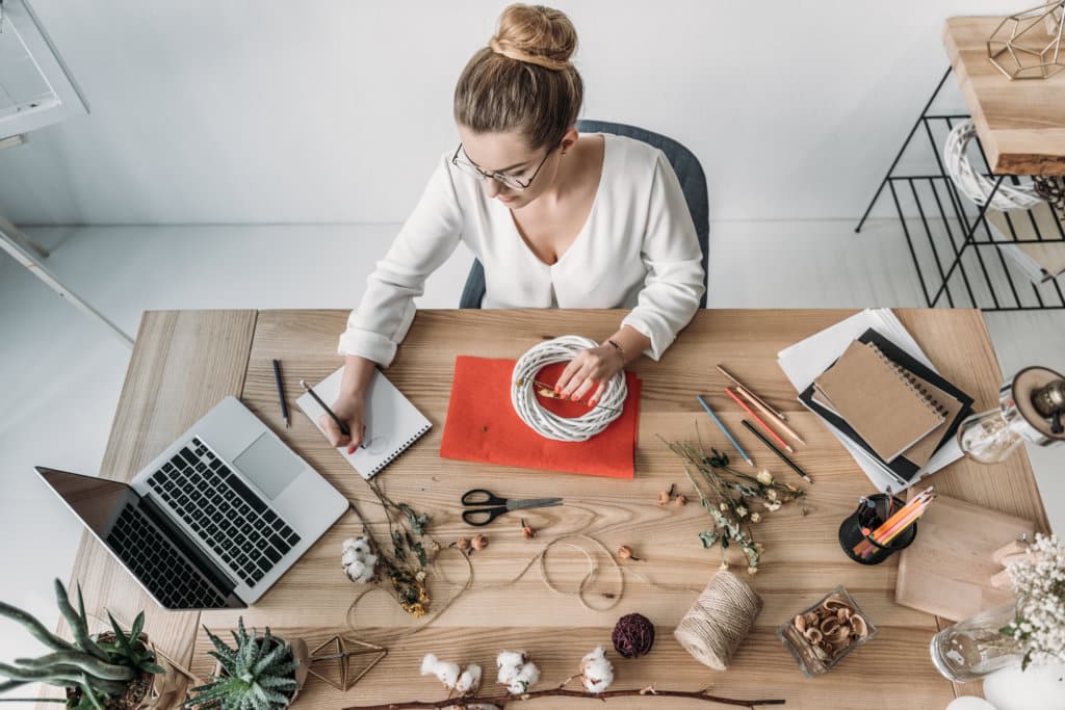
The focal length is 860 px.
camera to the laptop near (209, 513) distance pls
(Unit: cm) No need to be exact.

The depth is 127 cm.

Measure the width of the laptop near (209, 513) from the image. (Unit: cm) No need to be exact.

Somewhere near 28 cm.

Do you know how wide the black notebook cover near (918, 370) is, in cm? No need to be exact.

21 cm

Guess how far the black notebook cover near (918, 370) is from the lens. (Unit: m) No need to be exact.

The black notebook cover near (918, 370) sits about 1.33 m away.

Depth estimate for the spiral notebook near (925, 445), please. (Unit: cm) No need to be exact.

About 127 cm.

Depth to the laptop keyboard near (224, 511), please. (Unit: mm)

It's about 1275 mm away.

